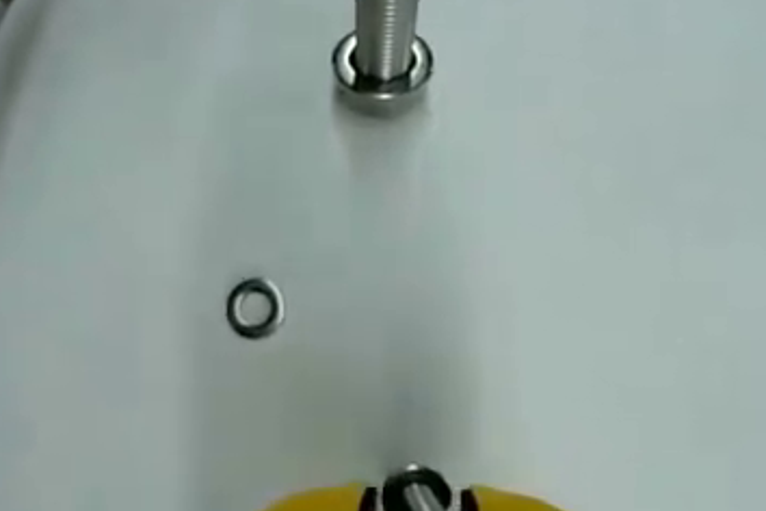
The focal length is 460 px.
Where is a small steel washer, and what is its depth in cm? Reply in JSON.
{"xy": [265, 289], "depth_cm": 14.4}
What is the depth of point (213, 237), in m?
0.15
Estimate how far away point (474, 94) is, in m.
0.17
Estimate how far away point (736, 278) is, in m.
0.16
